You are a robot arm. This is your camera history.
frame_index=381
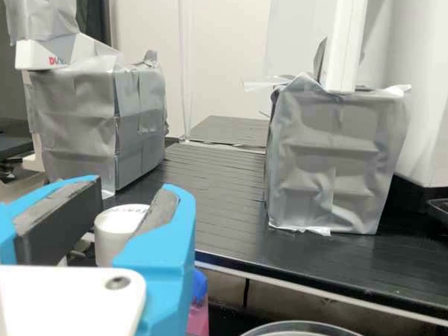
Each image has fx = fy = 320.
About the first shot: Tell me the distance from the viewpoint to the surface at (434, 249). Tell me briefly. 24.9 cm.
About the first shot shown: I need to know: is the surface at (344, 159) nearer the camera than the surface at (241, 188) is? Yes.
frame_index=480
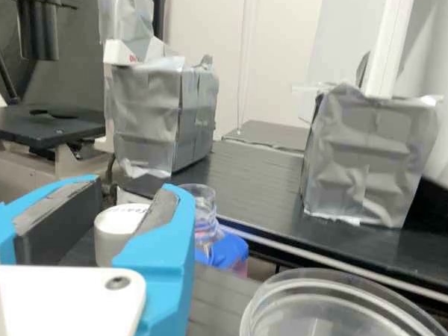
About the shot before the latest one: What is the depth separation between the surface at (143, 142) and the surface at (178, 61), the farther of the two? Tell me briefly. Just about 80.3 cm.
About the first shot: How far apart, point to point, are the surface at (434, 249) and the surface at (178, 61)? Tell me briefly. Looks like 104.7 cm.
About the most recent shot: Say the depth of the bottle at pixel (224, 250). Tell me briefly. Somewhere near 24.8 cm.
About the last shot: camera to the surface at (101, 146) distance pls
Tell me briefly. Approximately 41.2 cm.
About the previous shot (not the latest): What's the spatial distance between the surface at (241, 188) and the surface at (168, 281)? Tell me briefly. My estimate is 27.2 cm.
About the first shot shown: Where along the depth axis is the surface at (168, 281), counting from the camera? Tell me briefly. 7.4 cm.
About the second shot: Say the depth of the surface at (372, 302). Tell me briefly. Around 17.5 cm.
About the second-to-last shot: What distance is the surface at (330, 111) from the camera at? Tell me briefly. Its depth is about 23.6 cm.
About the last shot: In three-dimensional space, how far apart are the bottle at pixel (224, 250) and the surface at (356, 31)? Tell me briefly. My estimate is 33.4 cm.
